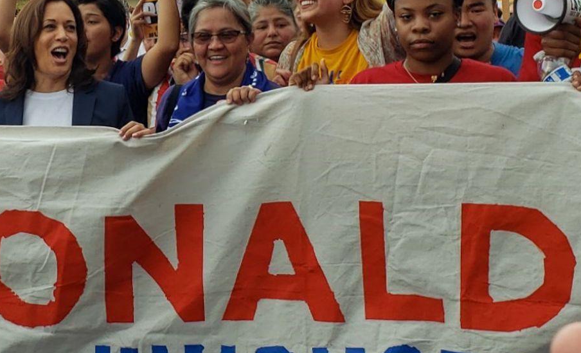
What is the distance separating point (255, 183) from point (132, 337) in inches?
22.9

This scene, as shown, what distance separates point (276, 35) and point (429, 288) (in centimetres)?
229

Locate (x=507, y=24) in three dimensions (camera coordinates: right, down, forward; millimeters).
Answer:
(1122, -785, 5284)

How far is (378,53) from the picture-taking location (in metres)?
3.90

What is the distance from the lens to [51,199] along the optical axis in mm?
3188

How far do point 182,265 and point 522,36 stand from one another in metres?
2.56

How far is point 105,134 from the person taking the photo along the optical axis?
10.6 feet

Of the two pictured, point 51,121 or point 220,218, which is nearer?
point 220,218

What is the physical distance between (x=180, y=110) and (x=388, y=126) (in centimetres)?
97

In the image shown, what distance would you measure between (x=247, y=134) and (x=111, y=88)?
0.92 meters

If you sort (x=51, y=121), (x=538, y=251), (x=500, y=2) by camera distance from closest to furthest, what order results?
(x=538, y=251) → (x=51, y=121) → (x=500, y=2)

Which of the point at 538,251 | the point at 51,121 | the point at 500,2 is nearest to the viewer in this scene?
the point at 538,251

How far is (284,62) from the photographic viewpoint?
4.54 meters

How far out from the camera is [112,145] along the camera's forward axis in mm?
3180

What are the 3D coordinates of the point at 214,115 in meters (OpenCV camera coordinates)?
(-0.23, -0.19, 3.13)

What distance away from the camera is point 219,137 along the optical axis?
3148 mm

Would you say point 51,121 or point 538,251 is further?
point 51,121

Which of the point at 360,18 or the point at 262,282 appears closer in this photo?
the point at 262,282

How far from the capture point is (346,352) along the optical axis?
2.96 m

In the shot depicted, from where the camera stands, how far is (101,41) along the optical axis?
465 centimetres

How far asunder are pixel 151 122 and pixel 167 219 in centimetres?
169

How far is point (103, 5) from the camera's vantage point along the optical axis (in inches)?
183

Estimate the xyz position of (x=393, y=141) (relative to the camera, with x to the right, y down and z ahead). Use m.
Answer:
(0.31, -0.11, 3.04)
